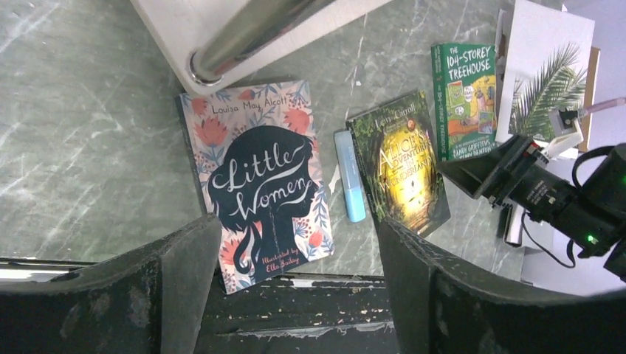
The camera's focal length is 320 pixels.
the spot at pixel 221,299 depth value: 33.5 centimeters
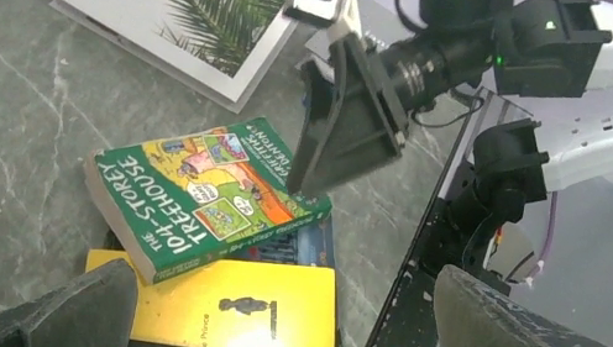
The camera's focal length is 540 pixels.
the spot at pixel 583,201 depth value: 76.6 centimeters
